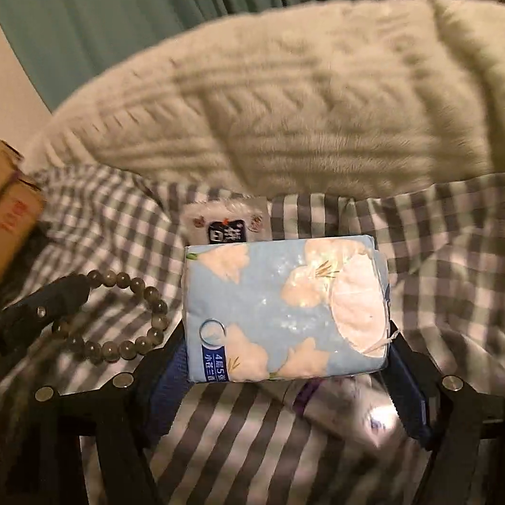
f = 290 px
- A mislabeled point sits on the white sachet seen at (x=232, y=222) although it was supposed to mark the white tube. Is the mistake an offset to the right or left?
A. right B. left
- B. left
- Within the frame, could more equal-width items be lined up side by side to the right of the white tube than to its left?
A. no B. yes
- A. no
- Picture a shutter sliding down over the image from the top. Which gets covered first: the white tube or the white sachet seen at (x=232, y=222)?
A. the white sachet B. the white tube
- A. the white sachet
- When painting this scene from back to front, would the white sachet seen at (x=232, y=222) be painted after the light blue flowered tissue pack?
A. no B. yes
- A. no
- If the gripper always grabs whichever remaining object is closest to the camera, would it grab the white sachet seen at (x=232, y=222) later than the light blue flowered tissue pack?
A. yes B. no
- A. yes
